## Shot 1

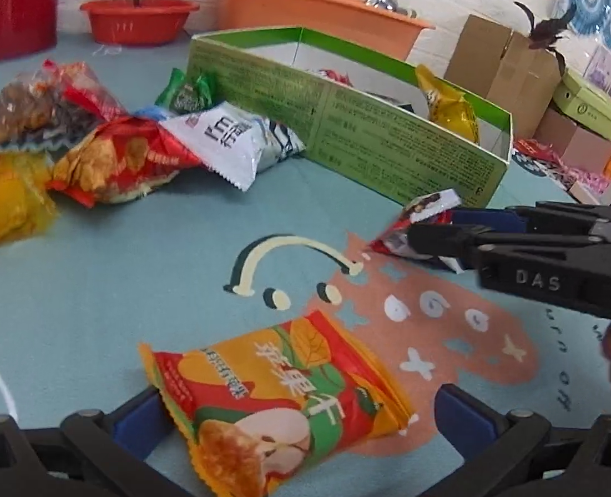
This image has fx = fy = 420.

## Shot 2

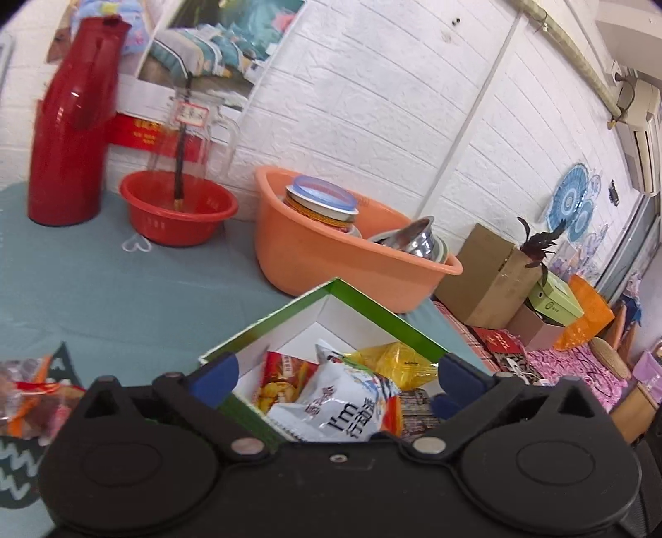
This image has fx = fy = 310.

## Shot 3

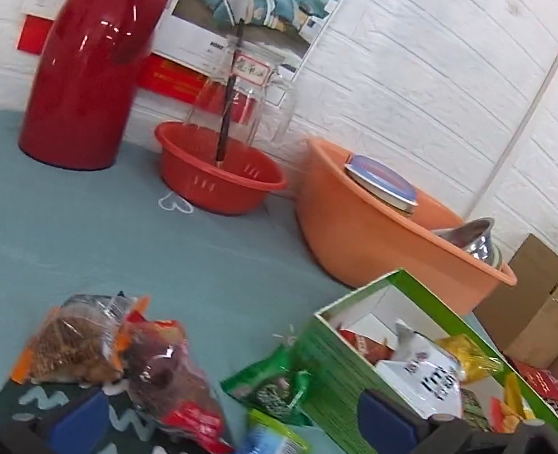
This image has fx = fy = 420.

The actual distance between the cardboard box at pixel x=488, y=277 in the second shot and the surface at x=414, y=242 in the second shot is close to 44.0 cm.
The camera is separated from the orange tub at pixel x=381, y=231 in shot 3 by 45.7 cm.
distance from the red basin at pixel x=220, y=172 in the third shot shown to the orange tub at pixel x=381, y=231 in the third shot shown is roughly 18.9 cm
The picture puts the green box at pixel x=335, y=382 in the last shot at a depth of 27.3 cm.
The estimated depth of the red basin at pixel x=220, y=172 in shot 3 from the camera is 45.8 cm.
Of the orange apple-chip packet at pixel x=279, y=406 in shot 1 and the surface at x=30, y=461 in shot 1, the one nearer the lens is the surface at x=30, y=461 in shot 1.
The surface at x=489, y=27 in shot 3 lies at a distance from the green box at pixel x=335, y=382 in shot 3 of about 65.9 cm.
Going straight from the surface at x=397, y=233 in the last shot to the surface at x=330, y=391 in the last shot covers 22.6 cm.
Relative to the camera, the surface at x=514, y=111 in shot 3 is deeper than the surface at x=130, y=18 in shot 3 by 28.9 cm.
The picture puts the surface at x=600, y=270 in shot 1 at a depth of 13.3 cm.
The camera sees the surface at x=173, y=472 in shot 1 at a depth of 12.4 cm.
